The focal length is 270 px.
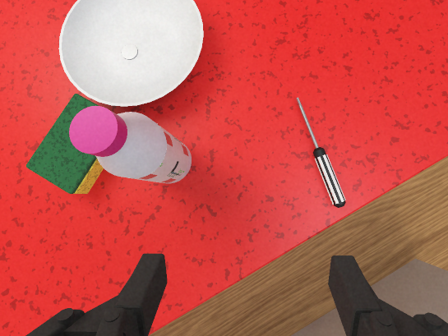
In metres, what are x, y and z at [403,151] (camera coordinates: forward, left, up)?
(0.288, -0.202, 0.019)

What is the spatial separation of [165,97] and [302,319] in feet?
2.785

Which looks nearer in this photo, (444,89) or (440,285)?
(444,89)

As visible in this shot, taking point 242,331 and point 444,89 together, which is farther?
point 242,331

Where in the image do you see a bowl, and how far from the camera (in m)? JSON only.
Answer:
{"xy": [139, 24], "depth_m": 0.337}

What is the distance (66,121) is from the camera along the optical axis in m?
0.305

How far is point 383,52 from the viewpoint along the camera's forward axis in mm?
302

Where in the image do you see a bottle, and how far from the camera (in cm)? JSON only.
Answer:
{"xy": [130, 145], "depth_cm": 18.9}

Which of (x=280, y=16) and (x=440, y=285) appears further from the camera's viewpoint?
(x=440, y=285)

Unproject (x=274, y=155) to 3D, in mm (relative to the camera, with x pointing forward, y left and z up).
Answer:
(305, -59, 15)

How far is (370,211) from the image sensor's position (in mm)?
885

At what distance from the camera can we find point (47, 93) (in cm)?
34.5

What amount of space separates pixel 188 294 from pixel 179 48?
28.0 cm

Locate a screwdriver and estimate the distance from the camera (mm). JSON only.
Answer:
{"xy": [325, 167], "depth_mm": 284}

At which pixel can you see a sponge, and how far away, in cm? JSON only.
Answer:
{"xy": [64, 156], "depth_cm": 30.1}

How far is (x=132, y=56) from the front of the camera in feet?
1.085

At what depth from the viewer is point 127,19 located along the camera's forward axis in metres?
0.338

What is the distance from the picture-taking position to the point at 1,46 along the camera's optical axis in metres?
0.359

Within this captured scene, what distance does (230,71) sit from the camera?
1.053 feet

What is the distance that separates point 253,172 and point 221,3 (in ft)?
0.716
